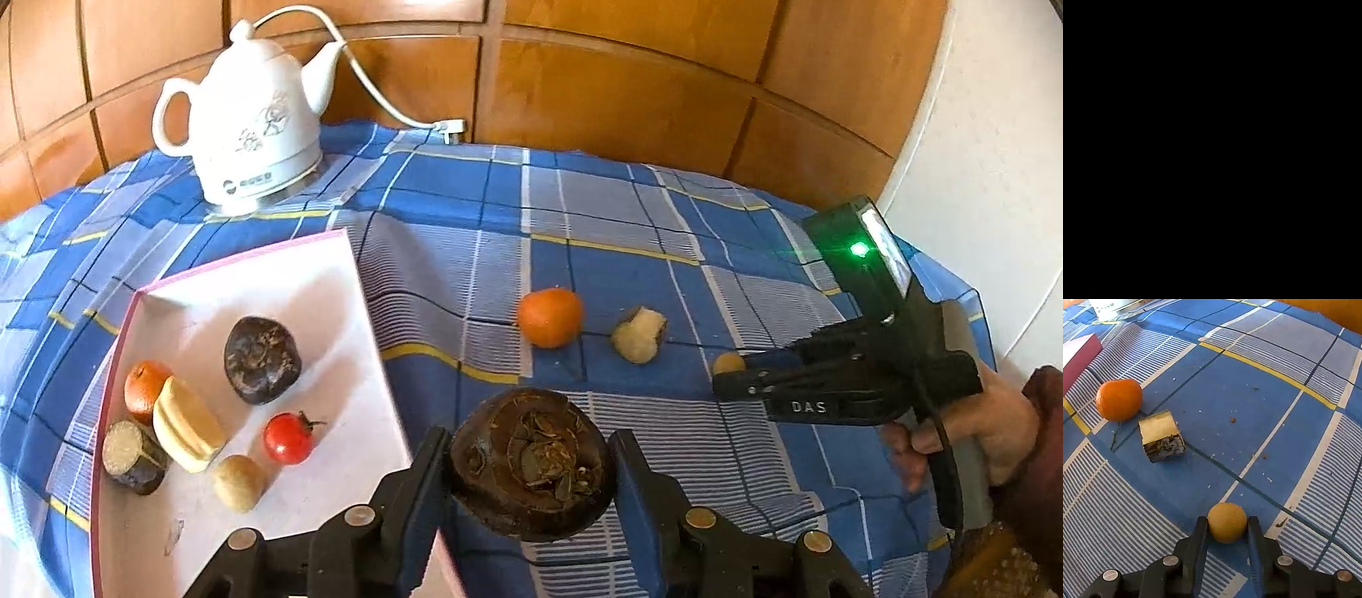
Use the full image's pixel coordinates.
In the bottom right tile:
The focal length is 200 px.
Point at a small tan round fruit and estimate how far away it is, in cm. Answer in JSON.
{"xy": [1227, 522], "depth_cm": 10.9}
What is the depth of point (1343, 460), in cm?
13.9
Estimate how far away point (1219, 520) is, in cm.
11.0
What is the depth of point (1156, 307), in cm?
24.8
